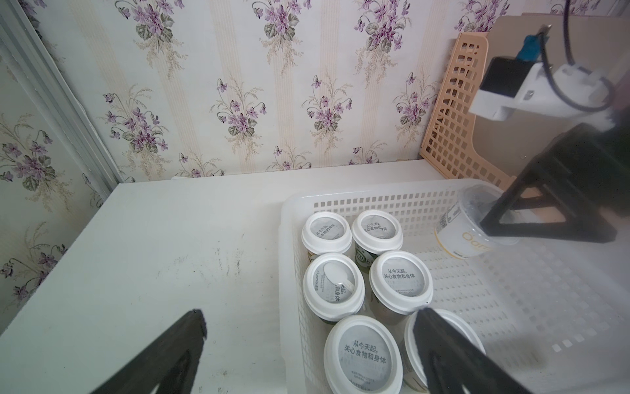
Would moving the gripper 100 mm in its pointing direction leave it still before the yogurt cup at pixel (362, 355)? Write 1 for yes and 0 for no.
Answer:
0
Would moving the gripper 54 mm in its pointing direction leave it still before the white perforated basket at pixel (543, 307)? Write 1 for yes and 0 for no.
Answer:
1
How far left or right of the fingertips is the yogurt cup at pixel (362, 355)?
Answer:
right: 47 mm
